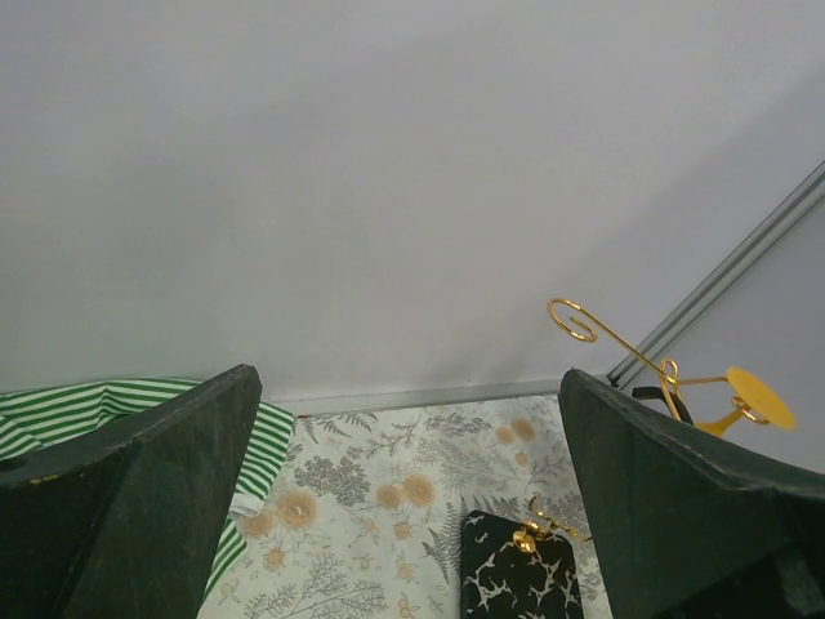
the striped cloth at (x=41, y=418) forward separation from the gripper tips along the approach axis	13.3 cm.
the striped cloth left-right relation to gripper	Left.
